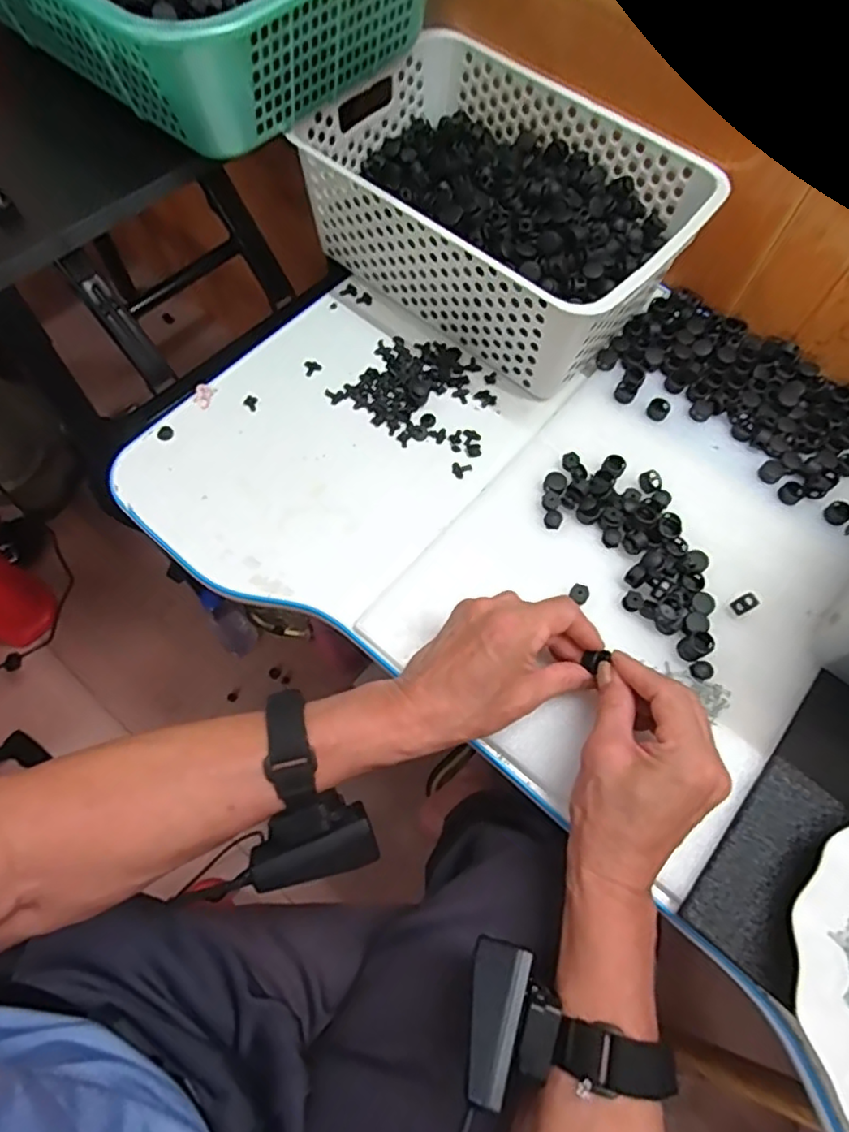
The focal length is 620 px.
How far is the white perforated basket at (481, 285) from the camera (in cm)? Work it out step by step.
Edges: (330, 104), (639, 311)
Actual size ≈ 31.6 cm
Size in the image = √((639 − 330)² + (311 − 104)²) = 372 px
Depth = focal length × actual size / size in the image = 620 × 31.6 / 372 = 52.7 cm
